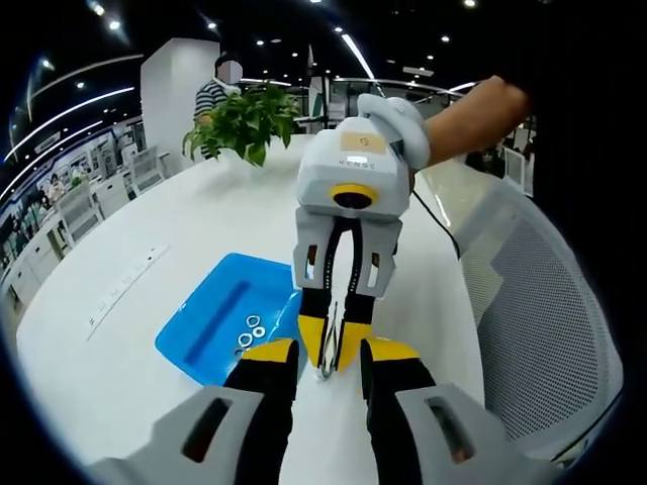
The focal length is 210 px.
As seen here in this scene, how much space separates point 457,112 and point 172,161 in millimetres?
3280

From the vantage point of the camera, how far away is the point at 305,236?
166 millimetres

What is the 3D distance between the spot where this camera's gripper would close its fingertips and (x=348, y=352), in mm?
45

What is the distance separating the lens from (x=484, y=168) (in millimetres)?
3723

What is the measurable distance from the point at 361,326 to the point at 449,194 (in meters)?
3.124

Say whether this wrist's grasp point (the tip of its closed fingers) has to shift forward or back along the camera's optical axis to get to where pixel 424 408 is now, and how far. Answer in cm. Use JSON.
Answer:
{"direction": "back", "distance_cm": 6.8}

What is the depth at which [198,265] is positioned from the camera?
0.328m

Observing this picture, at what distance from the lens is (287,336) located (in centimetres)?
21.9

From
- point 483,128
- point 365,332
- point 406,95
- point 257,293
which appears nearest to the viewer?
point 365,332

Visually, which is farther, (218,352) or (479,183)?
(479,183)

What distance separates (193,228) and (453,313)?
0.537 meters

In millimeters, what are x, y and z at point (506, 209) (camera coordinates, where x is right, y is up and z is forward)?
(315, 61, 276)

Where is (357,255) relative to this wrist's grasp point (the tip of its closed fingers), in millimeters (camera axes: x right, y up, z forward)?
(20, 50, 53)

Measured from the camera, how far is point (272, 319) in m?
0.247

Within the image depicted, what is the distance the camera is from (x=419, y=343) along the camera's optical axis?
21.8 cm

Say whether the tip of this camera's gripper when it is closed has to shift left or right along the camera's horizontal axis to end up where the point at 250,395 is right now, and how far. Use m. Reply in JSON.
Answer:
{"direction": "left", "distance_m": 0.031}

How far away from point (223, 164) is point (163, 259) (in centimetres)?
76.9

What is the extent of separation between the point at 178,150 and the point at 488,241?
336.3cm

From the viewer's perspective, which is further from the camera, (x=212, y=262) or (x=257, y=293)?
(x=212, y=262)

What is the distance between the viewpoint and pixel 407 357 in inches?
3.19

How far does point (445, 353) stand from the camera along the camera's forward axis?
0.202 metres

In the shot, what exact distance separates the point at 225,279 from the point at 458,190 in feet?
11.382

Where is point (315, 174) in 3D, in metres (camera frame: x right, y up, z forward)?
(-0.006, 0.036, 0.108)

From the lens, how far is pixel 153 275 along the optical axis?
11.76 inches

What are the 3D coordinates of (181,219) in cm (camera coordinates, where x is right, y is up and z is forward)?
(-39.0, 6.4, 47.0)

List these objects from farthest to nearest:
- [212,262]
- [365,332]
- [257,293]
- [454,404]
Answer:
[212,262] > [257,293] > [365,332] > [454,404]

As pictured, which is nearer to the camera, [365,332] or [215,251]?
[365,332]
